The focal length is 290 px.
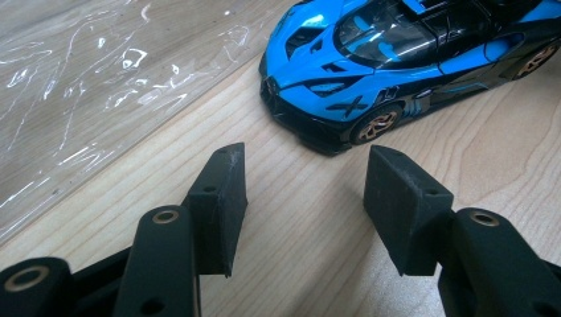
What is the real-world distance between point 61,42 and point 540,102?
242 millimetres

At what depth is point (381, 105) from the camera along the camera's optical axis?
0.11 meters

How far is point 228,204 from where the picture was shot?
0.07 m

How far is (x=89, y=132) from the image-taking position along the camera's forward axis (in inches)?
4.89

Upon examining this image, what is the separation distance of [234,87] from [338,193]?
6.9 cm

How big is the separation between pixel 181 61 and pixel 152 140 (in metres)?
0.05

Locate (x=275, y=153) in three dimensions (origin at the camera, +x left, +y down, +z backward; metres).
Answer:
(0.002, -0.002, -0.120)

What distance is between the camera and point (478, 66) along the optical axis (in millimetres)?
114

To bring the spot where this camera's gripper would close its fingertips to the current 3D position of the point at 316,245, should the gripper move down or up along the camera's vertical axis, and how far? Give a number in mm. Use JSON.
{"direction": "down", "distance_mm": 23}

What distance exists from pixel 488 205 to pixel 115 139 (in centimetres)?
15.3

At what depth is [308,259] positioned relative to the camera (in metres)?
0.10

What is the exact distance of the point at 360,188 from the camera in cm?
11.2

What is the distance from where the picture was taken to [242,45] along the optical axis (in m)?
0.15

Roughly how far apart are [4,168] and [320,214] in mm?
128

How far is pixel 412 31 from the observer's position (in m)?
0.10

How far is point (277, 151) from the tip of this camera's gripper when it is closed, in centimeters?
1.7

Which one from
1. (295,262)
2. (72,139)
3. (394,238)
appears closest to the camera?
(394,238)

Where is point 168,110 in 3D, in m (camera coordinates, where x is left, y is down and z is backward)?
(0.051, -0.022, -0.130)

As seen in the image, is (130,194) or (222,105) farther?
(222,105)

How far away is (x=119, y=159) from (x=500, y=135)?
163 millimetres

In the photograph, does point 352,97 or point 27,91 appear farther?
point 27,91

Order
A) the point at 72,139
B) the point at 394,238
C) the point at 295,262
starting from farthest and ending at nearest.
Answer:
the point at 72,139
the point at 295,262
the point at 394,238

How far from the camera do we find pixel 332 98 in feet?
0.35

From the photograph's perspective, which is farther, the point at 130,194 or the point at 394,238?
the point at 130,194

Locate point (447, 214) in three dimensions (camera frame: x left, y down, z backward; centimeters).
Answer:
(-3.9, 1.3, -6.7)

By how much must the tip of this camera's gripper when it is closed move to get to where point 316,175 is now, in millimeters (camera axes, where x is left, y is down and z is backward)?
(-5, -1, -2)

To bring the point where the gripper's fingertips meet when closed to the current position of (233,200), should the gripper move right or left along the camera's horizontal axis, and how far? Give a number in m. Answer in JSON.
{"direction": "left", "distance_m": 0.023}
